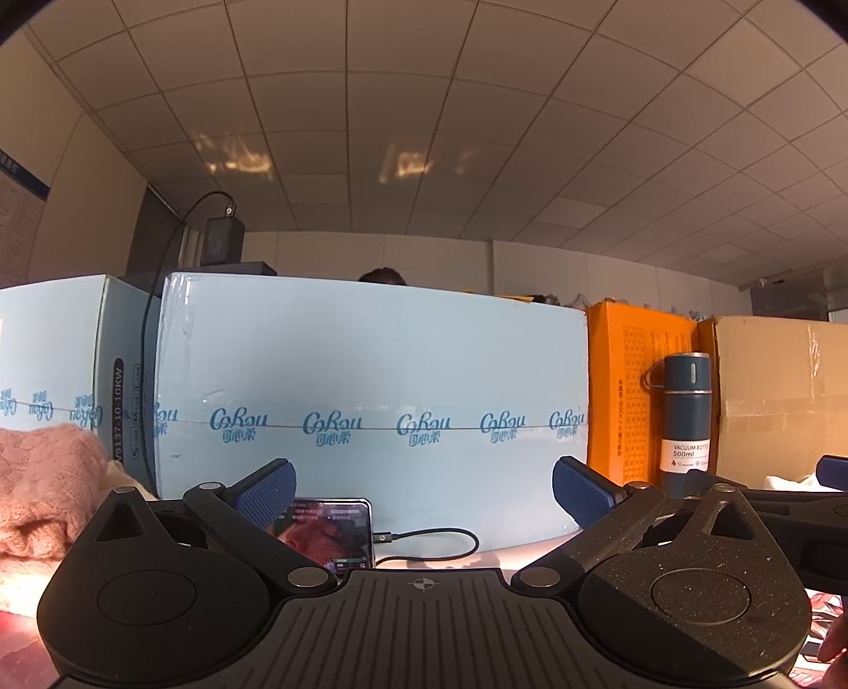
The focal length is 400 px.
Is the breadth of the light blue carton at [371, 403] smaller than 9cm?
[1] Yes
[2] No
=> 2
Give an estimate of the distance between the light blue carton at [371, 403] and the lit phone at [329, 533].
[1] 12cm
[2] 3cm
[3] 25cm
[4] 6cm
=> 1
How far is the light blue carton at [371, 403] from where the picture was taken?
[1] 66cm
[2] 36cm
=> 2
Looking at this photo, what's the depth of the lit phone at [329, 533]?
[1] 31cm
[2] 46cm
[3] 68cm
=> 1
